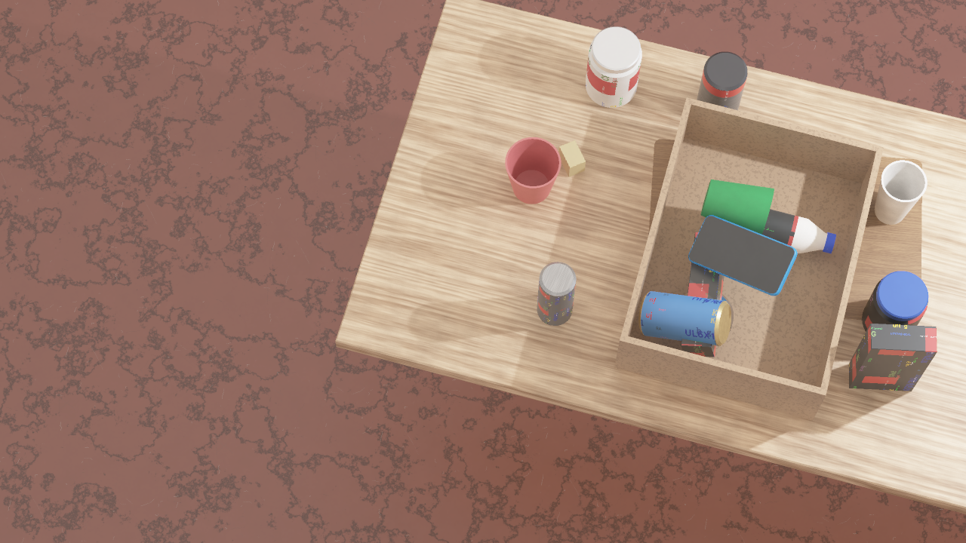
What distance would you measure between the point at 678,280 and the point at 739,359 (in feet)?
0.496

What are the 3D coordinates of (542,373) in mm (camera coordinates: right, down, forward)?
(89, 151, 2948)

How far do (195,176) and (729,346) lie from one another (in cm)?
131.7

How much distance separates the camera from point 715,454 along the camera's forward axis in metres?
3.651

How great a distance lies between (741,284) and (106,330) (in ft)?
4.347

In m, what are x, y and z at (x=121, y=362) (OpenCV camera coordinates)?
(-0.672, 0.169, 3.715)

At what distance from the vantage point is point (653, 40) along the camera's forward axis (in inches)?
155.93

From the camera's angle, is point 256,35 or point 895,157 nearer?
point 895,157

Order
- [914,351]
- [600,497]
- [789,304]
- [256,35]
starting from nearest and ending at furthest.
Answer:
1. [914,351]
2. [789,304]
3. [600,497]
4. [256,35]

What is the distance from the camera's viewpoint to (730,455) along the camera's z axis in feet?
11.976

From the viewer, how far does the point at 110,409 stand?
144.93 inches

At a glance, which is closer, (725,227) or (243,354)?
(725,227)

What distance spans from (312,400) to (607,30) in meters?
1.037

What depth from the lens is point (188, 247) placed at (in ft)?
12.462

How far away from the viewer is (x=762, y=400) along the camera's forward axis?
2.901 meters

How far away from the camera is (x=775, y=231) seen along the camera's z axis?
297.3cm

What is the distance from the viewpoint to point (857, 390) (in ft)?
9.643
